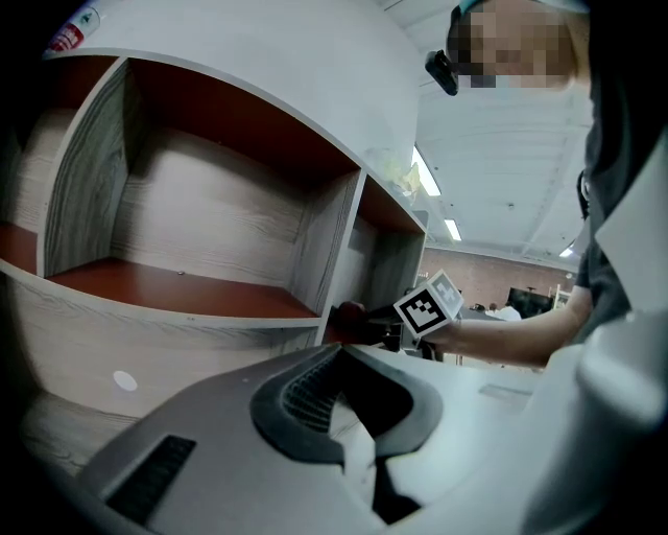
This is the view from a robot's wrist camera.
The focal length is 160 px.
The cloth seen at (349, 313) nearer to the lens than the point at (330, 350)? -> No
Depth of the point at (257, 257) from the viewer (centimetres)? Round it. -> 25 centimetres
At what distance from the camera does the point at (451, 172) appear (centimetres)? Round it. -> 186 centimetres
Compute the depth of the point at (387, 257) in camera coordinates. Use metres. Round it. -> 0.43 metres
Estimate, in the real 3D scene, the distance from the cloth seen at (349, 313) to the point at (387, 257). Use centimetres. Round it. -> 20 centimetres
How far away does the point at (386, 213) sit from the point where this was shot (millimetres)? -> 318 millimetres
